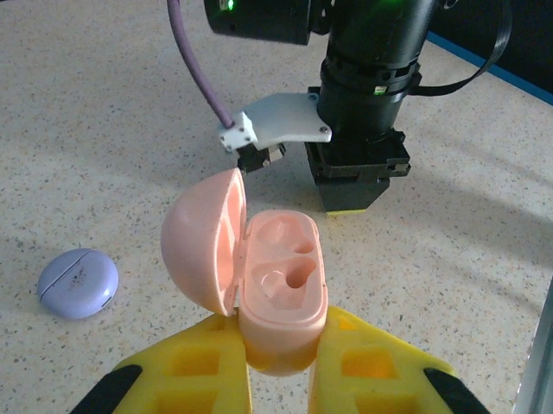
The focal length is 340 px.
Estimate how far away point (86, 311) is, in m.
0.22
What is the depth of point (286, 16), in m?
0.18
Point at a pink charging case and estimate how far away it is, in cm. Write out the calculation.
Position in the image: (270, 260)
Edge pixels: (186, 190), (320, 334)
Apparent span = sqrt((320 - 186)^2 + (334 - 190)^2) = 197 px
Real span: about 4.5 cm
Depth = focal length * real span / apparent span = 340 * 4.5 / 197 = 7.8 cm
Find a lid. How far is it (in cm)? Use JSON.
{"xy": [204, 223], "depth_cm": 7.1}
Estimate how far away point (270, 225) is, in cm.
9.8
